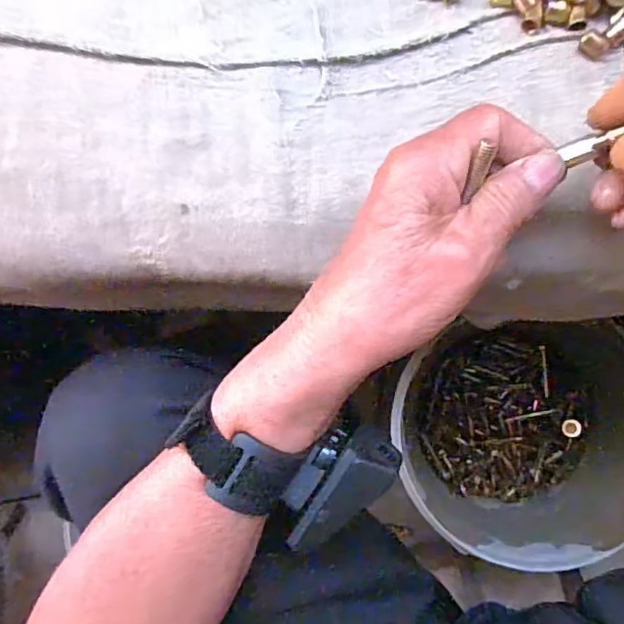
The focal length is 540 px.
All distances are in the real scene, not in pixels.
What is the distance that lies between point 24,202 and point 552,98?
28.8 centimetres

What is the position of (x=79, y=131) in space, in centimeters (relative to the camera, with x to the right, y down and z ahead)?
(-12.7, -9.9, 31.4)

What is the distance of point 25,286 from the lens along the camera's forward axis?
0.34 metres

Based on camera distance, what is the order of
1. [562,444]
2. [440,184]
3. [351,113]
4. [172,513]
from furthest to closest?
[562,444] → [351,113] → [172,513] → [440,184]

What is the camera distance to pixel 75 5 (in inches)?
12.62

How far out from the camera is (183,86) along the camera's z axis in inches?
11.89

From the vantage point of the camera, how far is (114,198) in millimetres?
307

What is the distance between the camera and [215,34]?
0.30 metres

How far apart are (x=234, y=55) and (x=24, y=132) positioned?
0.415 feet

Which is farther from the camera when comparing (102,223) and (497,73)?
(102,223)

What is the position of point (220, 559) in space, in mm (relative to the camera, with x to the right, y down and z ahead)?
(-43, 119, 259)

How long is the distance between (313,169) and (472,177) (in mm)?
101

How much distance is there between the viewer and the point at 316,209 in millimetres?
285

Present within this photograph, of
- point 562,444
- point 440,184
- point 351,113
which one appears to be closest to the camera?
point 440,184

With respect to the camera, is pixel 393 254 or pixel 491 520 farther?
pixel 491 520

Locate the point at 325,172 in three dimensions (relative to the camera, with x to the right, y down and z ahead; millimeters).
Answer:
(8, -72, 287)

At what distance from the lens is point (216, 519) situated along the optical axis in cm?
24.5

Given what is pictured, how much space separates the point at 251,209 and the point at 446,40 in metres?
0.13

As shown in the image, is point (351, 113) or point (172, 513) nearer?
point (172, 513)

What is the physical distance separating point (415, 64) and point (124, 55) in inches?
6.13

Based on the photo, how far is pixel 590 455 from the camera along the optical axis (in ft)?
2.13

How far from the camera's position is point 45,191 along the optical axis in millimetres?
313

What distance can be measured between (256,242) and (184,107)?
0.269 ft
